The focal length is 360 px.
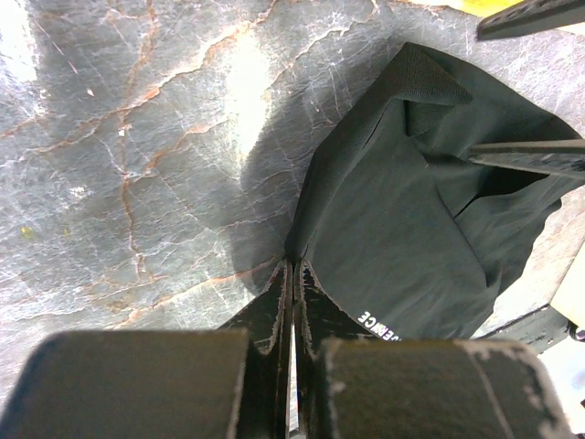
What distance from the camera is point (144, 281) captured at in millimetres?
151

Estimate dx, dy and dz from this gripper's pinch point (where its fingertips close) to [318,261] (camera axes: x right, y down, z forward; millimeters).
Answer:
(12, 2, 33)

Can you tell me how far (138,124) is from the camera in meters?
0.12

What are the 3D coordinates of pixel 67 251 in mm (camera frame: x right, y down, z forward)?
(-84, 11, 130)

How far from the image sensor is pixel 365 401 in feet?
0.10

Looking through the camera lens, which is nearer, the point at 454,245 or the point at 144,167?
the point at 144,167

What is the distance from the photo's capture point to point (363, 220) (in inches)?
7.18

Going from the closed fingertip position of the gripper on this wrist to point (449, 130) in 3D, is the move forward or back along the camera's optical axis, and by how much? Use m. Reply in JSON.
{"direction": "forward", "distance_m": 0.024}

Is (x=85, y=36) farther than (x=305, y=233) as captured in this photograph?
No

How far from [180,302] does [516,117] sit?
0.649 ft

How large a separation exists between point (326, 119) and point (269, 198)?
0.04m

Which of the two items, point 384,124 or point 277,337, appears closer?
point 277,337

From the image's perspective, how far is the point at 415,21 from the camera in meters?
0.14

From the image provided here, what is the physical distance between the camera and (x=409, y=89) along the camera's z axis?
135mm

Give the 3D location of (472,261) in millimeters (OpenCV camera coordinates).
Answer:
(119, 27, 243)

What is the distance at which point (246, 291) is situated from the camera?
0.591ft

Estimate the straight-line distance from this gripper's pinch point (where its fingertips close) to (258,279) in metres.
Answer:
0.04

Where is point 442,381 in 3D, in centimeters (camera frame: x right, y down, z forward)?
(1.3, 1.4, 3.1)

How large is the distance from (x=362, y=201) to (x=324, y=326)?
0.10 metres

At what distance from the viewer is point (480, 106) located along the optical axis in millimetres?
175

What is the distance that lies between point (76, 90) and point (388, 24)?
11.2 cm

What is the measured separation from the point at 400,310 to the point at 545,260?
18.7 centimetres

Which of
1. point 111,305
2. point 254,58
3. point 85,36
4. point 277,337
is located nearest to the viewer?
point 277,337

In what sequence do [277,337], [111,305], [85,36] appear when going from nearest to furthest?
[277,337]
[85,36]
[111,305]

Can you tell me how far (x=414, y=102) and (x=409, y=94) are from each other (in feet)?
0.05

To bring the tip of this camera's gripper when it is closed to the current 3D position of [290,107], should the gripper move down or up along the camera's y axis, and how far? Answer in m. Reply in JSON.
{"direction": "up", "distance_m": 0.062}

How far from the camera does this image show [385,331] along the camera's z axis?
24.5 centimetres
